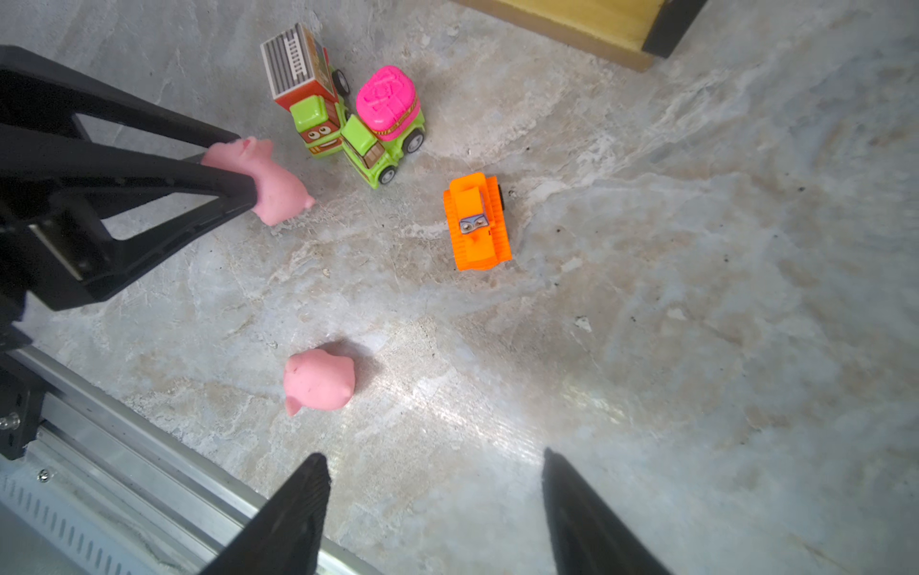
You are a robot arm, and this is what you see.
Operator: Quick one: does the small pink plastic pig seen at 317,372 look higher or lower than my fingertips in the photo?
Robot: higher
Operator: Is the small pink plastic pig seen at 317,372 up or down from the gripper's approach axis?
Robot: down
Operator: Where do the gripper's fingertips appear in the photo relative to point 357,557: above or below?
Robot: above
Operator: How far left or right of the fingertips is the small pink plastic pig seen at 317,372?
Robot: 6.4 cm to the left
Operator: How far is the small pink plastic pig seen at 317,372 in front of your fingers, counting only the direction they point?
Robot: around 8.0 cm
